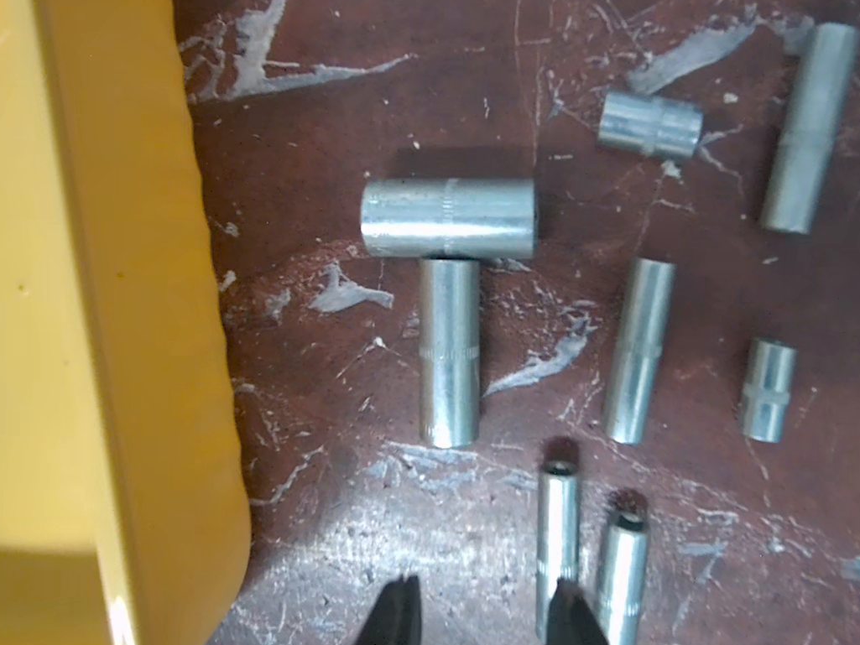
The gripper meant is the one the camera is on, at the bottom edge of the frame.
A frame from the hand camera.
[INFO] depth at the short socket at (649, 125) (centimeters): 14.2
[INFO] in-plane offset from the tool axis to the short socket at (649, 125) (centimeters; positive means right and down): (4.2, -5.8)
